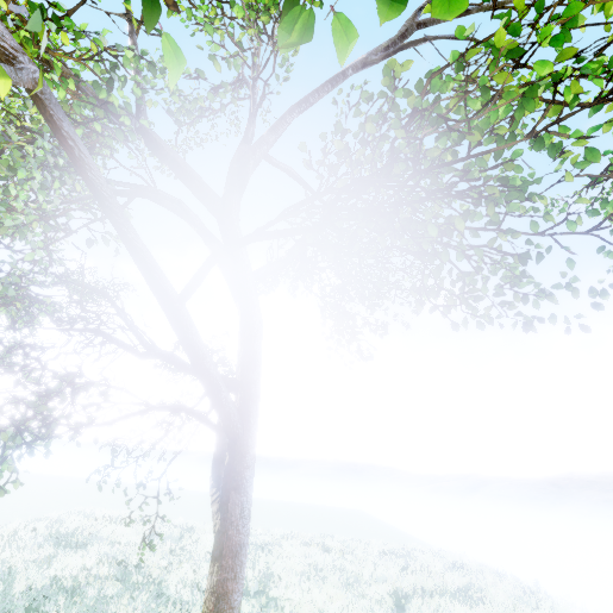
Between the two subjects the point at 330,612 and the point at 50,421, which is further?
the point at 330,612

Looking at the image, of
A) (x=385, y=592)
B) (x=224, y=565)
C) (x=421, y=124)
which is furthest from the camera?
(x=385, y=592)

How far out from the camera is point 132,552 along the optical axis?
2214 centimetres

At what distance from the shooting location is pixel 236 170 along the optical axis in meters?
6.80

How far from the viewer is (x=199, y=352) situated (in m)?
5.10

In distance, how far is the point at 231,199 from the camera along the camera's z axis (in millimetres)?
6593

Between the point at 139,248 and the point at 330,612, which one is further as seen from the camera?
the point at 330,612

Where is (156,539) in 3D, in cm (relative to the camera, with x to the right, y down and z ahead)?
(-1053, 1623, 2562)

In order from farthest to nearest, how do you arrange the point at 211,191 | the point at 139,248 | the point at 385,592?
the point at 385,592 > the point at 211,191 > the point at 139,248

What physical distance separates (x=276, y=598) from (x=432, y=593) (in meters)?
8.63

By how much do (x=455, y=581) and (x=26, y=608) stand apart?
77.0ft

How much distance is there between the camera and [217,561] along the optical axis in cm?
482

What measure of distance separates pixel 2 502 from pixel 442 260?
1895 inches

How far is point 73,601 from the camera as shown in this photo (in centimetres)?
1463

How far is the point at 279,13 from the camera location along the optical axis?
652 cm

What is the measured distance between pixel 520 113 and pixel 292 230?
7.83ft

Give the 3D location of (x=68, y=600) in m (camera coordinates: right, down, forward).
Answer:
(-9.33, 11.46, 14.12)

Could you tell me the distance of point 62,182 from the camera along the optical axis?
4839mm

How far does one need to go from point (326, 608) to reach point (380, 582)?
791 centimetres

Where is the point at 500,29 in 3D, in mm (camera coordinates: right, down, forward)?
(1395, -2014, 2894)

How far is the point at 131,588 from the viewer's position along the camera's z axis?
1670 cm

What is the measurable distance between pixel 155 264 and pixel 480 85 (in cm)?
370

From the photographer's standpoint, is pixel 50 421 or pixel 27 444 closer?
pixel 27 444
